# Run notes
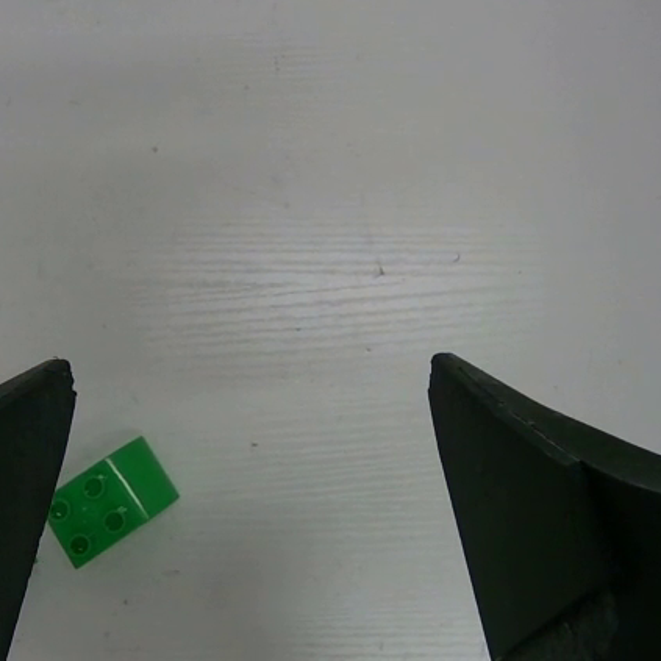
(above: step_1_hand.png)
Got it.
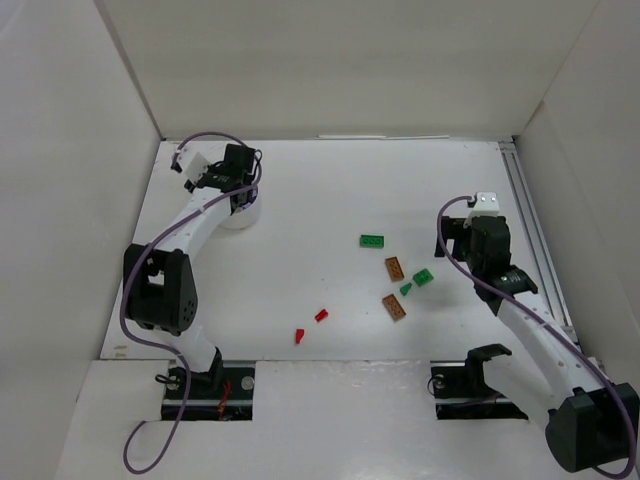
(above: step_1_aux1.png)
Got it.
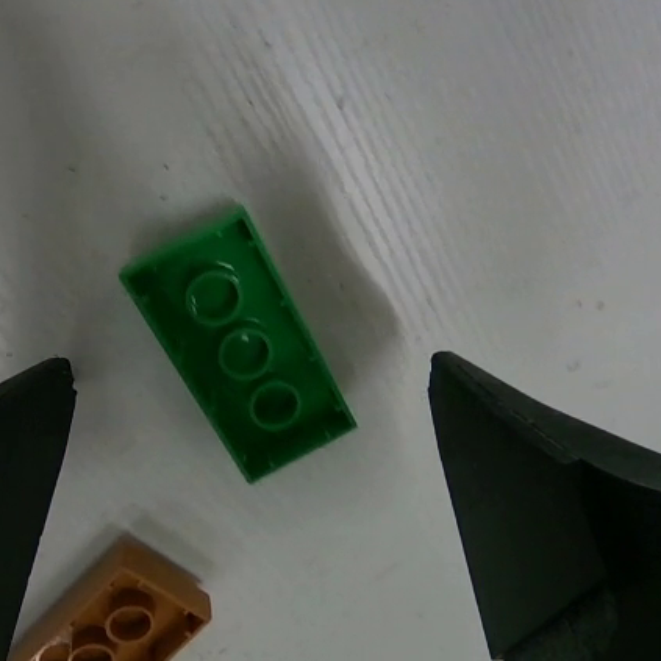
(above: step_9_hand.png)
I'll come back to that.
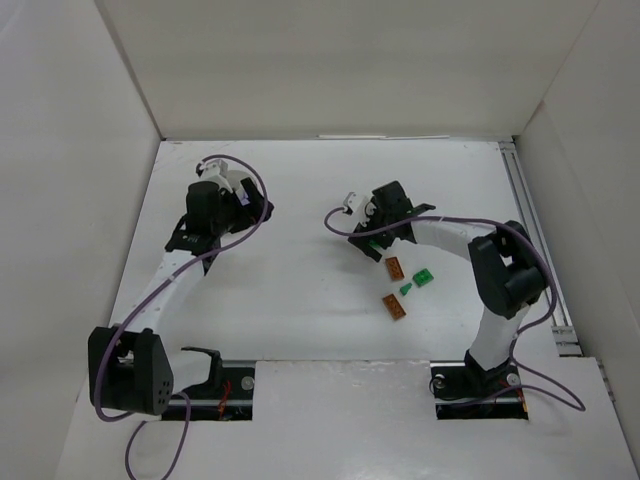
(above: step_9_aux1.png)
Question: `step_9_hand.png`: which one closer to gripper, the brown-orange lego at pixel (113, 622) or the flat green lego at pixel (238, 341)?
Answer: The flat green lego

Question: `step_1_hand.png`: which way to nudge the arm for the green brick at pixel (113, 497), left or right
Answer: Left

